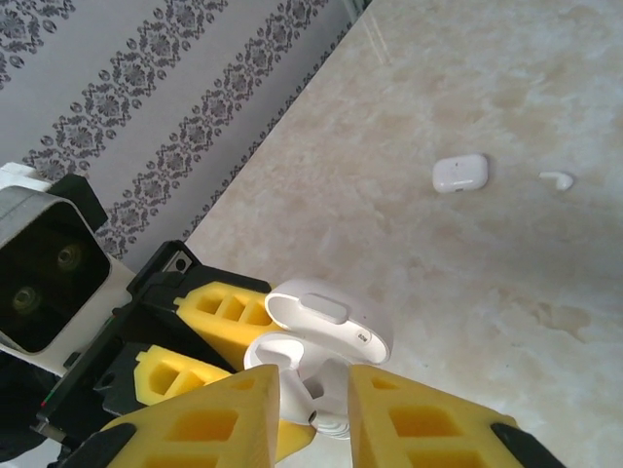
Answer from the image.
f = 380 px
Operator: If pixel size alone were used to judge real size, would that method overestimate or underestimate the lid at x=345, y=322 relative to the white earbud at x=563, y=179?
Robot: Overestimate.
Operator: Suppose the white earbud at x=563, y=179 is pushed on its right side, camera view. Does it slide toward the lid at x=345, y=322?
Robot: Yes.
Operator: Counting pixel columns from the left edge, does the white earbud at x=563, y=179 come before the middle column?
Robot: No.
